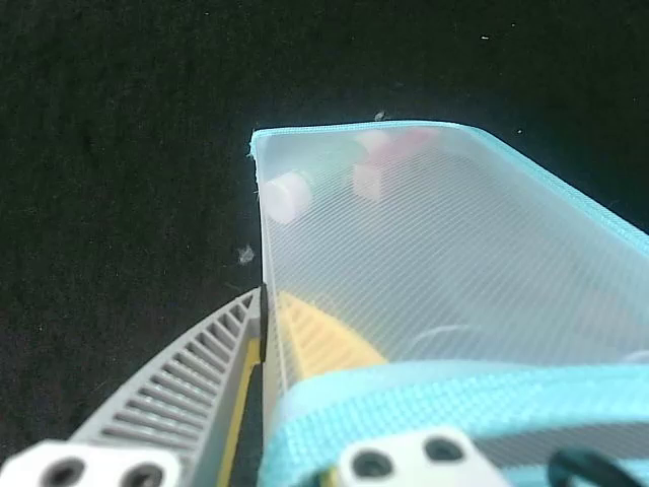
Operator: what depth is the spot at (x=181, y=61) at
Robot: That's 25.0 cm.
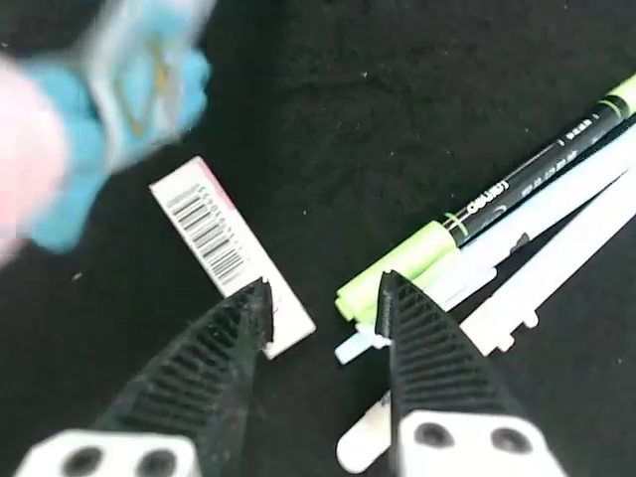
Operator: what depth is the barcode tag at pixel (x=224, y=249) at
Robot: That's 14.2 cm.
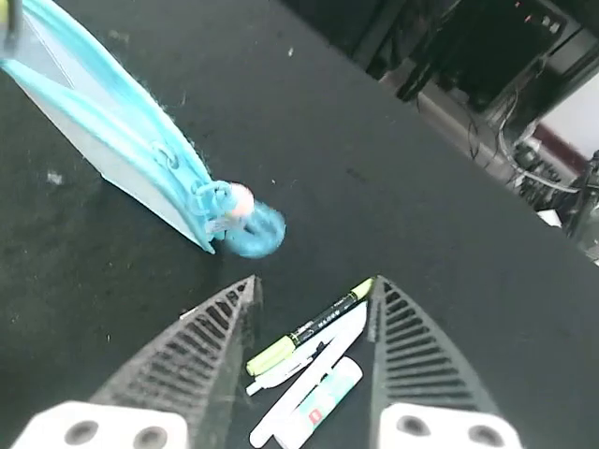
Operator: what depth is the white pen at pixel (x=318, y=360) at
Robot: That's 33.1 cm.
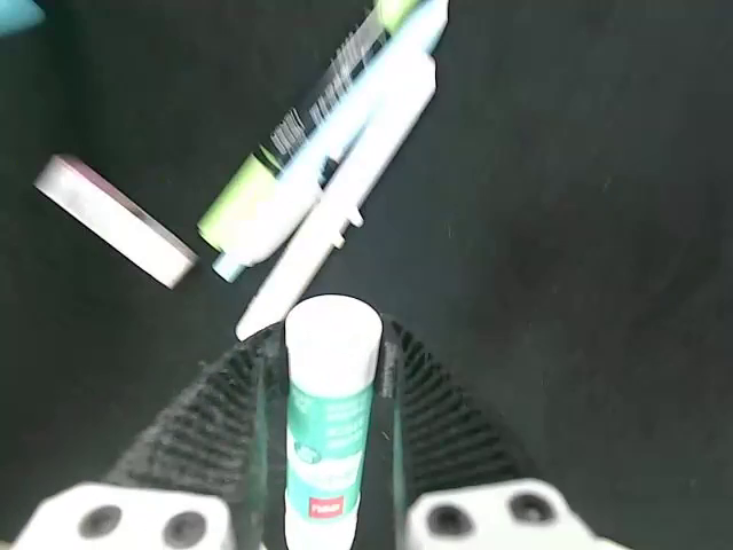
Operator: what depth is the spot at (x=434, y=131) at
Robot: That's 22.0 cm.
